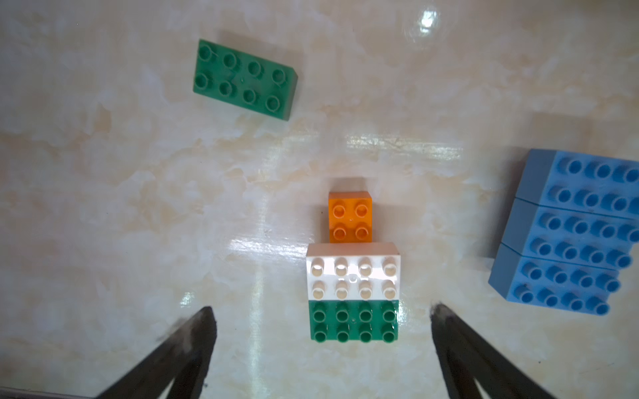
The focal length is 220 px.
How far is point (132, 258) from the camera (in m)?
0.20
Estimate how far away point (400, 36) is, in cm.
16.0
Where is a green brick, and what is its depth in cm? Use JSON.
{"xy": [236, 78], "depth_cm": 14.6}
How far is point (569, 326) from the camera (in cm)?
19.9
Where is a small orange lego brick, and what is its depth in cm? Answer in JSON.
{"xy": [349, 205], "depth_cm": 16.2}
